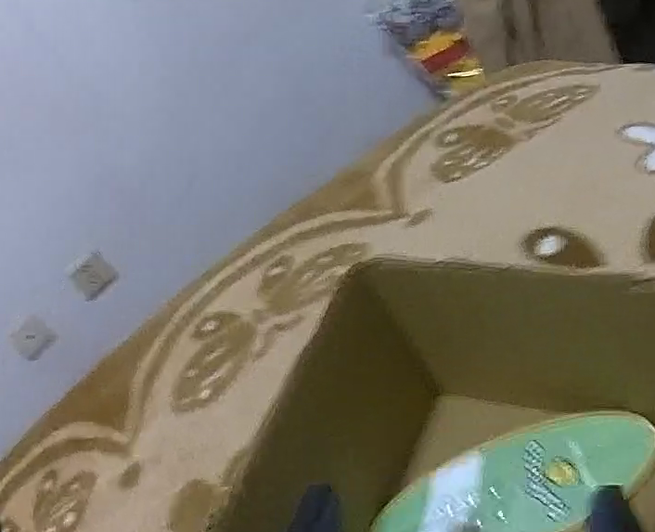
Query: The box at (318, 404) and the spot at (591, 51): which is further from the camera?
Result: the spot at (591, 51)
Query: The spot at (467, 139) and the spot at (371, 131): which is further from the camera?
Result: the spot at (371, 131)
Query: The spot at (343, 205) and the spot at (283, 88): which is further from the camera?
Result: the spot at (283, 88)
Query: How far does the camera sit from the spot at (232, 214)?
Result: 52.1 in
Query: Give me the depth of the spot at (243, 68).
Result: 47.9 in
